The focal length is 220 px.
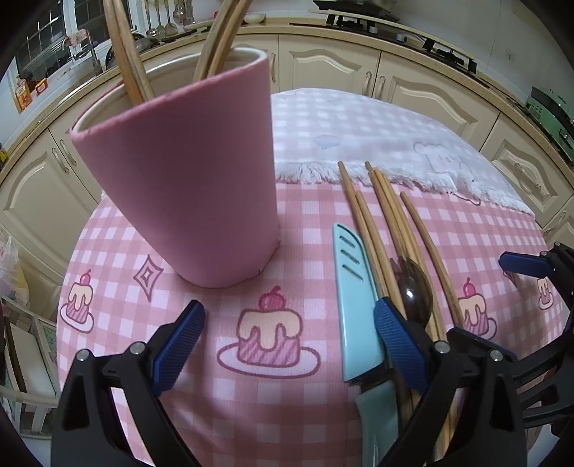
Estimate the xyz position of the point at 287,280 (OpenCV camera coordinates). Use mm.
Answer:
(-1, 24, 131)

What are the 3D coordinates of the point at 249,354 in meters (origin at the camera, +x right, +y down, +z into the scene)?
(-0.021, 0.062, 0.108)

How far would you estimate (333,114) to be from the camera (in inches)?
9.31

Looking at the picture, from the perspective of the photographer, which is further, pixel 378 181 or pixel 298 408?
pixel 378 181

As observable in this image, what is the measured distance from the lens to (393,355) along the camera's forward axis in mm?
87

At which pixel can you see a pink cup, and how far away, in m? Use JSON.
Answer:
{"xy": [187, 176], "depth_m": 0.059}

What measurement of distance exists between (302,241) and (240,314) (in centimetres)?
6.1

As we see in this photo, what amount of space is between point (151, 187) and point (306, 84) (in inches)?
35.11

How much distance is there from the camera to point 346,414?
3.50 inches

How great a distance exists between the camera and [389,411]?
8.2 centimetres

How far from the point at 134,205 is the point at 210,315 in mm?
79

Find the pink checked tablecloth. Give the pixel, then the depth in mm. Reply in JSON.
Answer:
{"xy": [309, 223], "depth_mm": 153}

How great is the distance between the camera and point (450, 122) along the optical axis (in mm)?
478

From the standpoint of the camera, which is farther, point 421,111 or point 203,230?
point 421,111

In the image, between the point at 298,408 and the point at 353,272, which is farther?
the point at 353,272

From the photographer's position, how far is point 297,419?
8.8 cm

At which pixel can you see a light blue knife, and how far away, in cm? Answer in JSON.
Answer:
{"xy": [353, 309], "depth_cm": 11.6}

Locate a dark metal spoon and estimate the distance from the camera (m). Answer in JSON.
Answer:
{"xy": [416, 298], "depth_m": 0.111}

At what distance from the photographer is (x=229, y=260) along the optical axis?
0.11 m

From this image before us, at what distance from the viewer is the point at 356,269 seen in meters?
0.13

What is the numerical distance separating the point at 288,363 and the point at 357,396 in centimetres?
4.3
